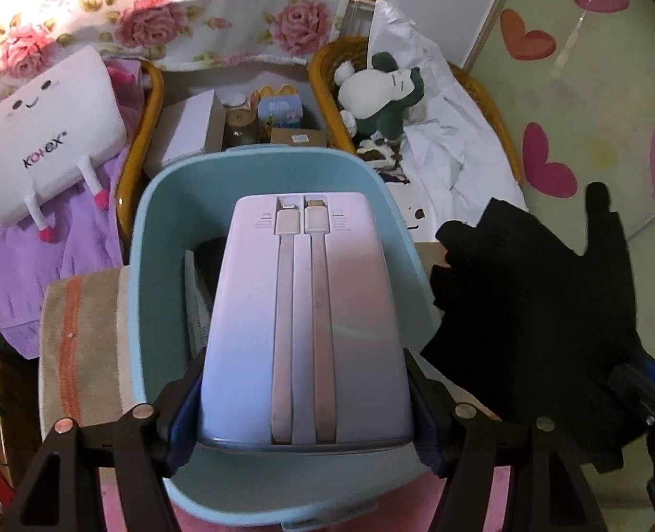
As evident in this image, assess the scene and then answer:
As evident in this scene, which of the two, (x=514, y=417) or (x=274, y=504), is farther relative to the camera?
(x=274, y=504)

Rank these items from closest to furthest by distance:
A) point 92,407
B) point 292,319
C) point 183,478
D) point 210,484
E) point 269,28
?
point 292,319 < point 183,478 < point 210,484 < point 92,407 < point 269,28

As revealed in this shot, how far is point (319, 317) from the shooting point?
0.10 meters

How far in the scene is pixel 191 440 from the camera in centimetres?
7.7

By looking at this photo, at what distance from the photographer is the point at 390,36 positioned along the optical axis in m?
0.61

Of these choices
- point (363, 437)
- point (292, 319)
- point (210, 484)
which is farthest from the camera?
point (210, 484)

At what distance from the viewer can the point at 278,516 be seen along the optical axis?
0.498ft

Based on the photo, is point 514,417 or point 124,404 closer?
point 514,417

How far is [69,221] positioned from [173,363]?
1.572 feet

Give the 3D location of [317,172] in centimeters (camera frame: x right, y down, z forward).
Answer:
(-1.1, -10.9, 33.4)

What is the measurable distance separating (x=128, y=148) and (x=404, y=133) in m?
0.60

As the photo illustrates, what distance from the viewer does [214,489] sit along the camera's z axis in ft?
0.58

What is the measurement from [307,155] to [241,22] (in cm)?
60.6

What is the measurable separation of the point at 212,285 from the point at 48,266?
17.97 inches

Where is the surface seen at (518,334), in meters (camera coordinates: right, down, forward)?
(0.090, 0.031, 0.115)

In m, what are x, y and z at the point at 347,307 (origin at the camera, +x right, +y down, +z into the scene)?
(0.008, 0.015, 0.108)

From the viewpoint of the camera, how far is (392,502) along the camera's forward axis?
20.4cm

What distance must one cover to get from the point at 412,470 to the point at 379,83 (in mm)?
712

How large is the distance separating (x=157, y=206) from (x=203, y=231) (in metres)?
0.10

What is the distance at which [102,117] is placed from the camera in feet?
1.25

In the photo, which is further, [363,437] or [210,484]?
[210,484]

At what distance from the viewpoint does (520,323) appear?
4.52 inches

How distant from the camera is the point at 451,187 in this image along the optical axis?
0.62 m
